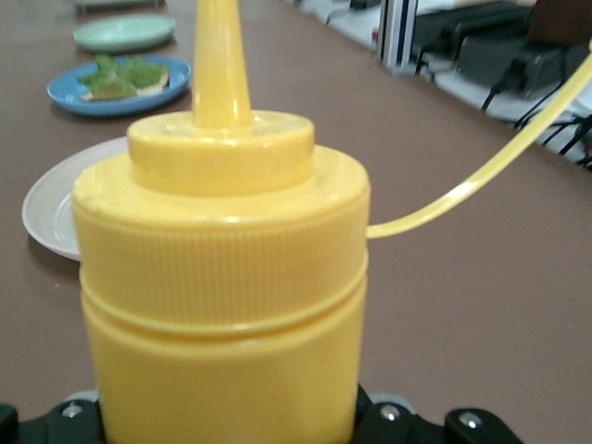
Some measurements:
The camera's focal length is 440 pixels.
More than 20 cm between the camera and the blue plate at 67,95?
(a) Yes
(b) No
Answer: (a)
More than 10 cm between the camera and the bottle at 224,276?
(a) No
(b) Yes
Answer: (a)
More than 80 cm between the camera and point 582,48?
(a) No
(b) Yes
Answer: (a)
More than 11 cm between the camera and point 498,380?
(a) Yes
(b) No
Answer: (a)
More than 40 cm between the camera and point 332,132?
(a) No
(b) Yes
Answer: (b)
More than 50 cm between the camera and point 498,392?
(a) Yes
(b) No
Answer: (b)
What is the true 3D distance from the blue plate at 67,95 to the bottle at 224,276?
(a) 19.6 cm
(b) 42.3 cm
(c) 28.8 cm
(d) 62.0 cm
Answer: (d)
